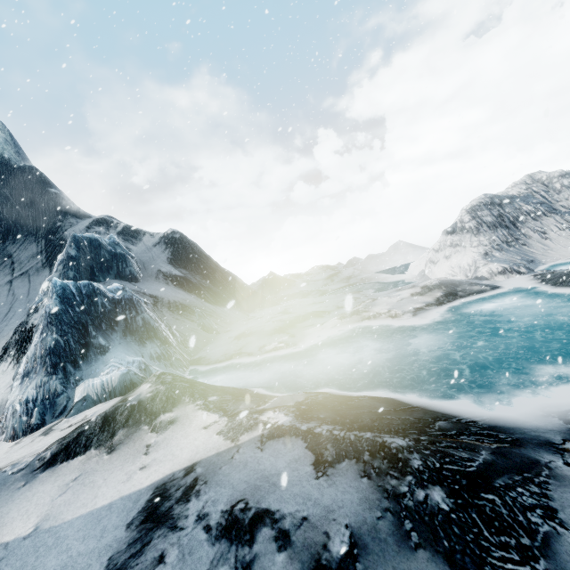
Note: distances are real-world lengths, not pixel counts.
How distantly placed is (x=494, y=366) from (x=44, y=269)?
32.6 meters

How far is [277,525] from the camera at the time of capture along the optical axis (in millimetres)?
3203

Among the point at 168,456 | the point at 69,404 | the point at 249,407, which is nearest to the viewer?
the point at 168,456

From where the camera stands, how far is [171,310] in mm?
20328

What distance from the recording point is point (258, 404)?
676 cm

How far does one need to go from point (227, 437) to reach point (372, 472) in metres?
2.87

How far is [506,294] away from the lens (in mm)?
12805

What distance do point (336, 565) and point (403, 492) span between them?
997 millimetres

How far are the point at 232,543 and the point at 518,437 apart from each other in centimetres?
420

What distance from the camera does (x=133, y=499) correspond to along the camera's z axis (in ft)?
15.4

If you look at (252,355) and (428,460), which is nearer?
(428,460)

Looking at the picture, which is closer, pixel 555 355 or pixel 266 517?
pixel 266 517

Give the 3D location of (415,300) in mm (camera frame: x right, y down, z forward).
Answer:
(6678, 798, 14586)

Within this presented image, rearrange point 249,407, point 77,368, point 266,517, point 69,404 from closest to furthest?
point 266,517 < point 249,407 < point 69,404 < point 77,368

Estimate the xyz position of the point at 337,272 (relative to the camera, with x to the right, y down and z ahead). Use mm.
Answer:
(8129, -2015, 44469)

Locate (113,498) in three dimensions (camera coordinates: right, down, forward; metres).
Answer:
(-2.94, 3.66, 4.89)

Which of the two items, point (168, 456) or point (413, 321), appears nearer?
point (168, 456)

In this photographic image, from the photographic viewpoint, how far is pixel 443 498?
301cm

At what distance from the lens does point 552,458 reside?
3.61 meters

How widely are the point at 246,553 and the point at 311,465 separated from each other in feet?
3.98

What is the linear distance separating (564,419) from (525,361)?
292cm

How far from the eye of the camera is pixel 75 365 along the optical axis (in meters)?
12.2

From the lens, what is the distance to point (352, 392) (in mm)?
7539
